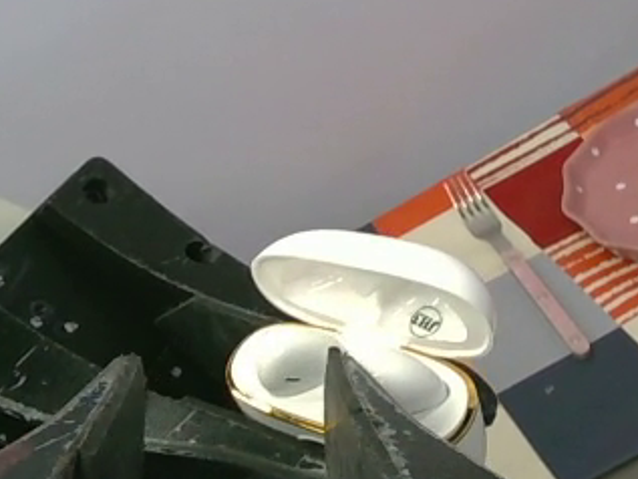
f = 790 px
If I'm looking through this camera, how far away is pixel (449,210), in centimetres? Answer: 67.6 cm
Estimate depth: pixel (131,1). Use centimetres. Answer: 58.6 cm
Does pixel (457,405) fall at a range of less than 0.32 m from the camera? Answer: yes
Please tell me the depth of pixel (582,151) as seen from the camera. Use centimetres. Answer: 63.6 cm
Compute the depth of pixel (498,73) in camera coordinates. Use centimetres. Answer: 72.4 cm
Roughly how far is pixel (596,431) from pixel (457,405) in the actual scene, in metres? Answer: 0.361 m
